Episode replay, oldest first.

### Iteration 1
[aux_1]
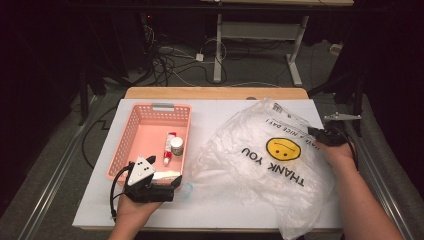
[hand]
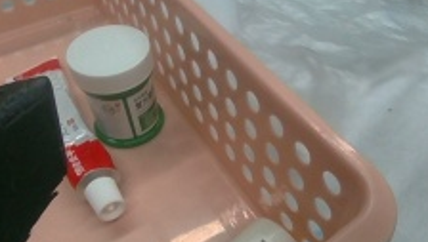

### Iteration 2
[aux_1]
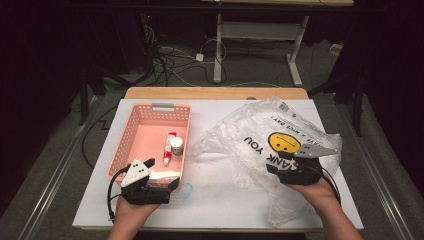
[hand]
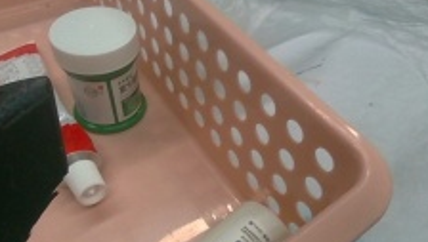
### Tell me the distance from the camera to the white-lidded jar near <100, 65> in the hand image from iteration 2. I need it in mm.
194 millimetres

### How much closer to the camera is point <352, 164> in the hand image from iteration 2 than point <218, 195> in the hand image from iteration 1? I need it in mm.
88 millimetres

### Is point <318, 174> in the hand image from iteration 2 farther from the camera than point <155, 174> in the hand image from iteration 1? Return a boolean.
false

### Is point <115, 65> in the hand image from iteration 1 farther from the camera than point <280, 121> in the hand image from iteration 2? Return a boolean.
true

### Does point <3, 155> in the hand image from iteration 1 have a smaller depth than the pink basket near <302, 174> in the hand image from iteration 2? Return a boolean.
true

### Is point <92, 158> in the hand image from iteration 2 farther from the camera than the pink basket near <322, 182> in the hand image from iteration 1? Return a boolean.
true

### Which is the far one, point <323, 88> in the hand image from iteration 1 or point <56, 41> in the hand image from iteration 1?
point <56, 41> in the hand image from iteration 1

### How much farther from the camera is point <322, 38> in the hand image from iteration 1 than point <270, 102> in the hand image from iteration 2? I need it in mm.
139 millimetres

